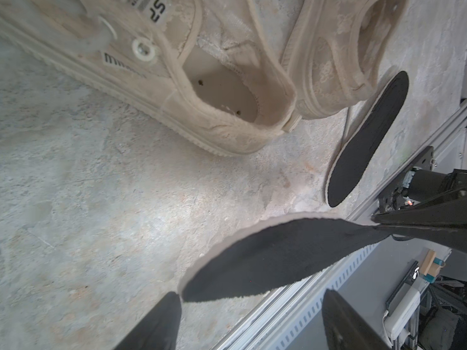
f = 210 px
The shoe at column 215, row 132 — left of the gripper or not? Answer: Yes
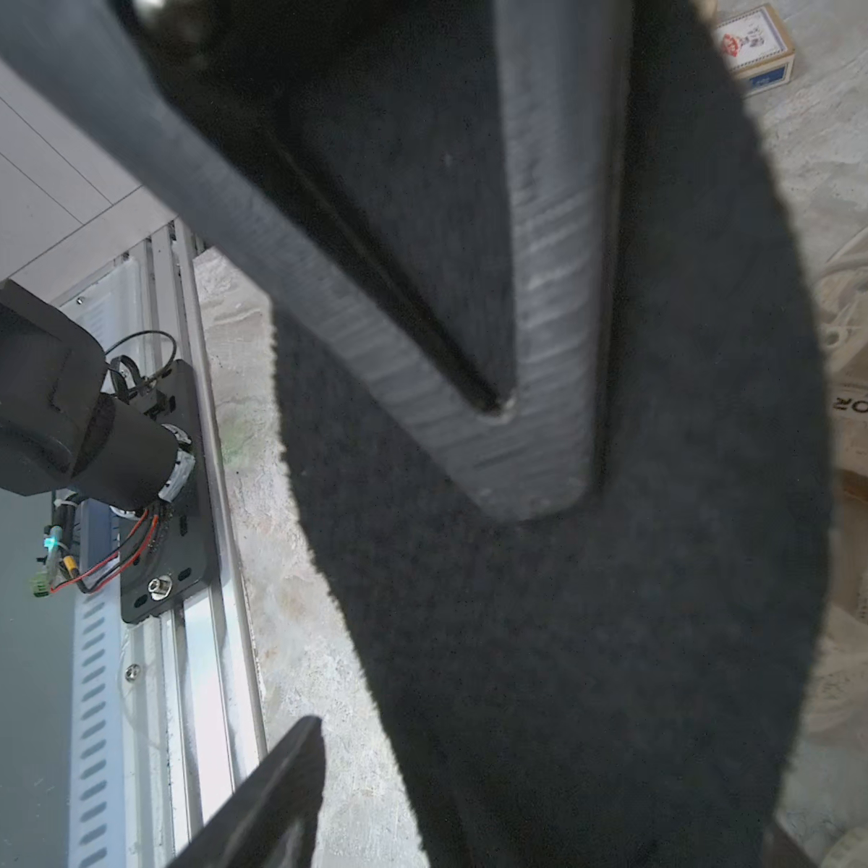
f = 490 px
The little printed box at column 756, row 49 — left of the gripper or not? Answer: No
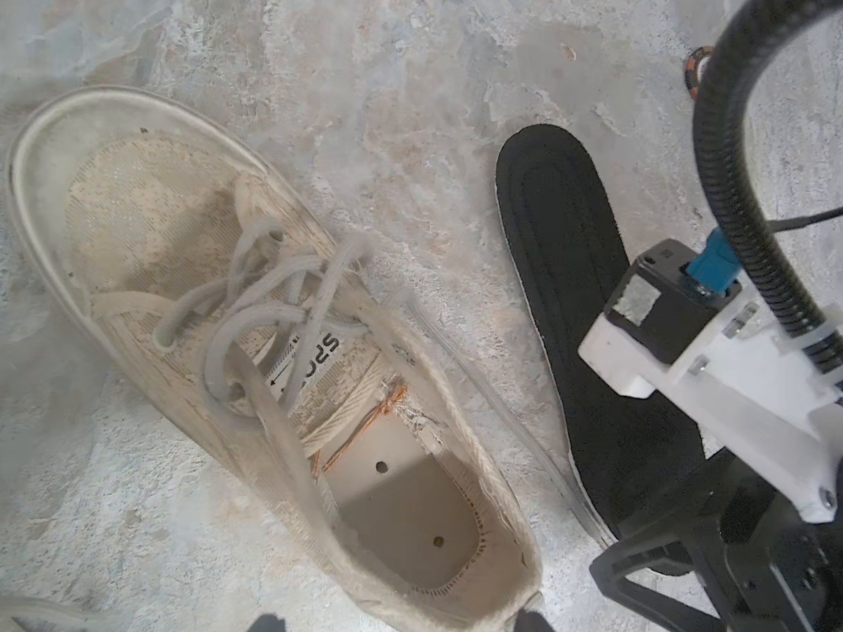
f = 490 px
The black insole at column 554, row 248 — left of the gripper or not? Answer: No
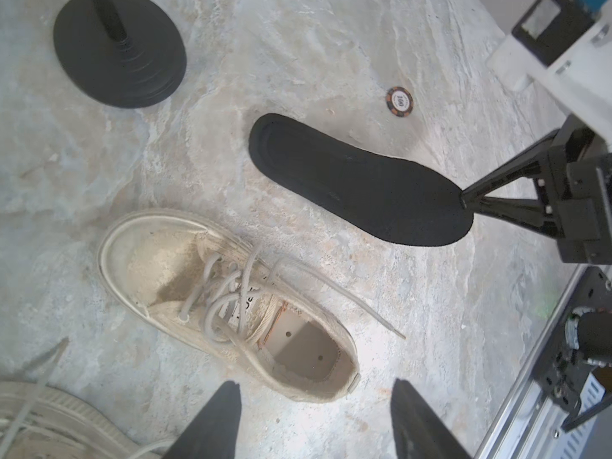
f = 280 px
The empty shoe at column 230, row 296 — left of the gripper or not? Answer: Yes
